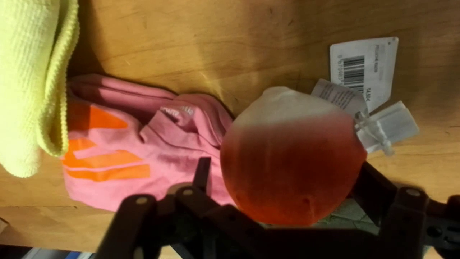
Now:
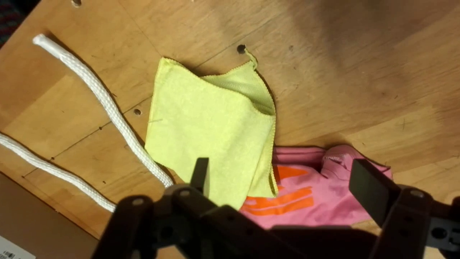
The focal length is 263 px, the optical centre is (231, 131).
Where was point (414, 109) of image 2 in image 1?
[317, 54]
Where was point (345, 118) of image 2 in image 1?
[207, 46]
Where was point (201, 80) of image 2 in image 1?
out of view
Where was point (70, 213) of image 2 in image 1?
out of view
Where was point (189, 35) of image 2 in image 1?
out of view
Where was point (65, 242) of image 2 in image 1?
out of view
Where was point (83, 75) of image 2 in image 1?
out of view
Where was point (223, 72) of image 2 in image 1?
out of view
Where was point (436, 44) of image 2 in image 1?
out of view
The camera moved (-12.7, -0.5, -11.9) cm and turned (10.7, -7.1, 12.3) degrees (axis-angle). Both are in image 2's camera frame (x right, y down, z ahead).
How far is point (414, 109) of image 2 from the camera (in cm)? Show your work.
Match in image 1: (317, 54)
Lens distortion: small
Corrected for the turn = (317, 54) rotated by (-10.7, 7.1, -12.3) degrees = (336, 83)
Shift in x = 336 - 414 = -78 px
Pixels from centre = 336 - 231 = 105 px
Depth = (focal length · move right - pixels from centre · move ahead) / shift = (263 · (-12.7) - 105 · (-11.9)) / (-78) = (-3340.1 - (-1249.5)) / (-78) = -2090.6 / (-78) = 26.8 cm
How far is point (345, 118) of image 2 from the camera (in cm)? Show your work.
Match in image 1: (207, 46)
Lens distortion: small
Corrected for the turn = (207, 46) rotated by (-10.7, 7.1, -12.3) degrees = (228, 101)
Shift in x = 228 - 345 = -117 px
Pixels from centre = 228 - 231 = -3 px
Depth = (focal length · move right - pixels from centre · move ahead) / shift = (263 · (-12.7) - (-3) · (-11.9)) / (-117) = (-3340.1 - 35.7) / (-117) = -3375.8 / (-117) = 28.9 cm
